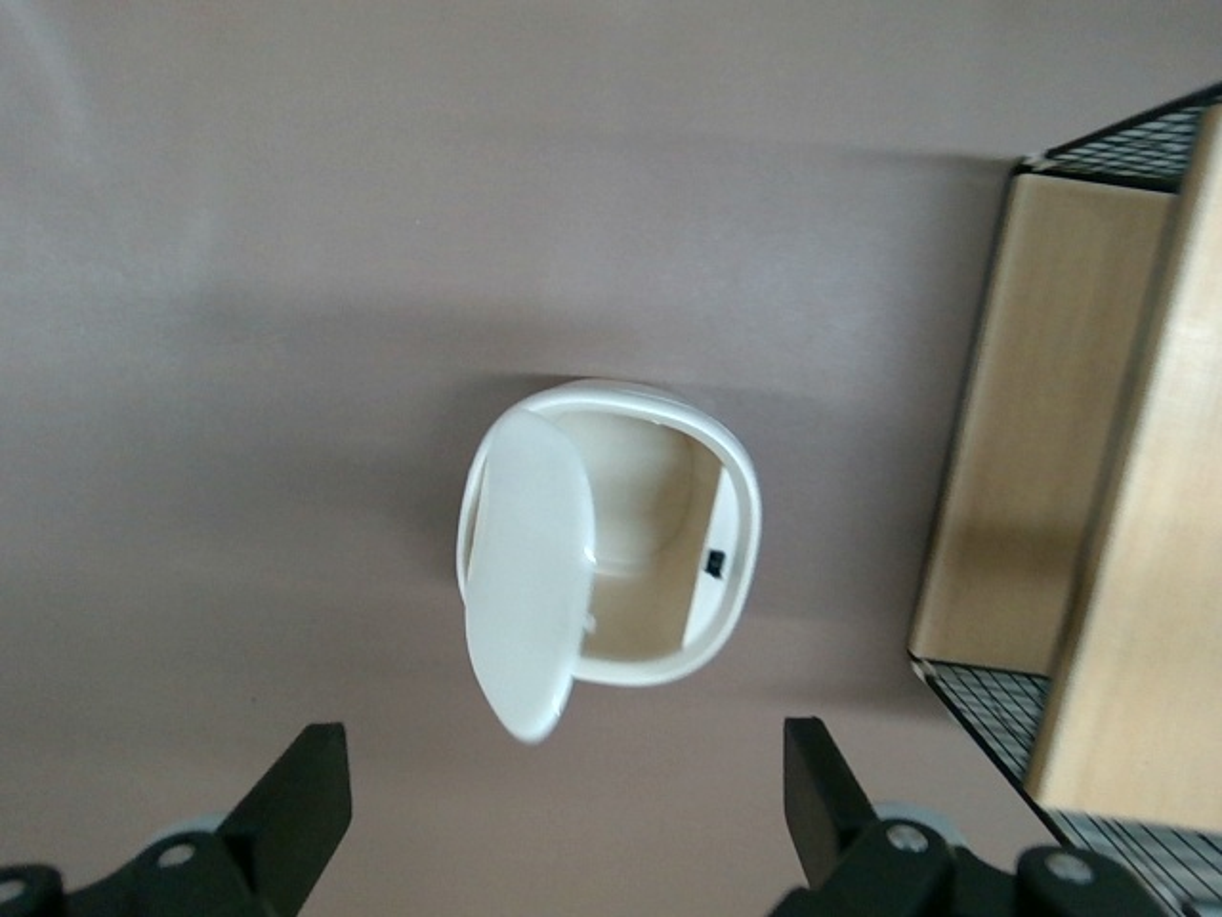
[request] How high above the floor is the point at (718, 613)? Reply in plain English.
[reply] It's 12.7 cm up.
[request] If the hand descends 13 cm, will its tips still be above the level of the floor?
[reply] Yep.
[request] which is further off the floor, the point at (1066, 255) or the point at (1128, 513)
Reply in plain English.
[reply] It's the point at (1128, 513).
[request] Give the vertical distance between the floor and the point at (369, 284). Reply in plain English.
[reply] Its height is 0.0 cm.
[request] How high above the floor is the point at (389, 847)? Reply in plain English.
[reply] It's 0.0 cm up.
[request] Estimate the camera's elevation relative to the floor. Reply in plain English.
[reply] The camera is at 44.8 cm.
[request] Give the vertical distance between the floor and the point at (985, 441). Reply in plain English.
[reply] Its height is 1.7 cm.
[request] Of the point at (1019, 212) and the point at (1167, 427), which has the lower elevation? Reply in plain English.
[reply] The point at (1019, 212) is lower.
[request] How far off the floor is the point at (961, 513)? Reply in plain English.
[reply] Its height is 1.7 cm.
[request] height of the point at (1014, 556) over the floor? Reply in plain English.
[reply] Its height is 1.7 cm.
